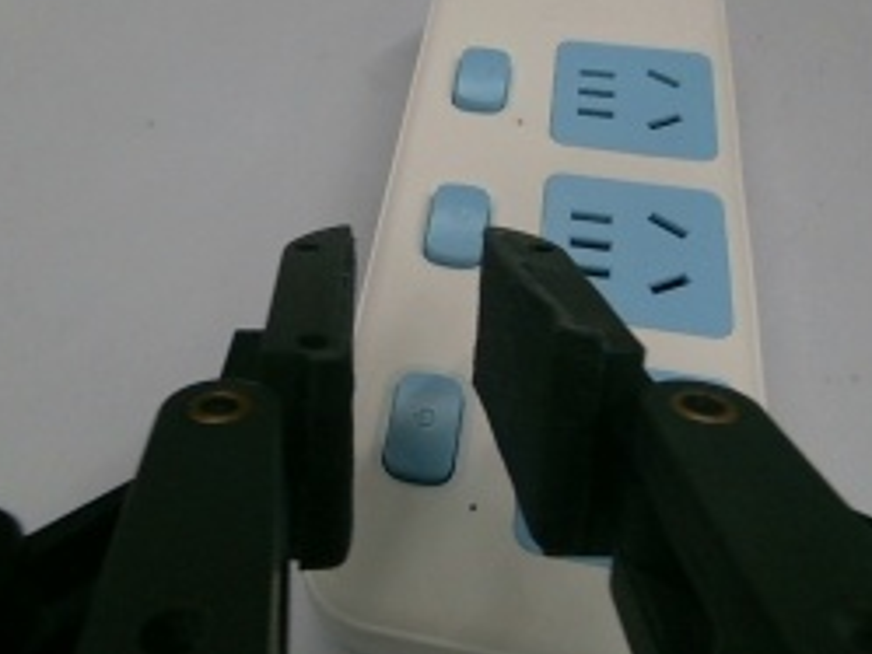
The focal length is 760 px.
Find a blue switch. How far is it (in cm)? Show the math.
Location: (421, 424)
Endpoints: (414, 484), (432, 377)
Span in pixels = √((432 - 414)² + (484 - 377)²) = 109 px
Real span ≈ 1.8 cm
Depth = focal length · real span / span in pixels = 760 · 1.8 / 109 = 12.6 cm
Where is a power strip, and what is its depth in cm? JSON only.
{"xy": [569, 134], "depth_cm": 16.1}
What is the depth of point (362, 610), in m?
0.11
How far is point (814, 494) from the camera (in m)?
0.06
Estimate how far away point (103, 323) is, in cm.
17.4
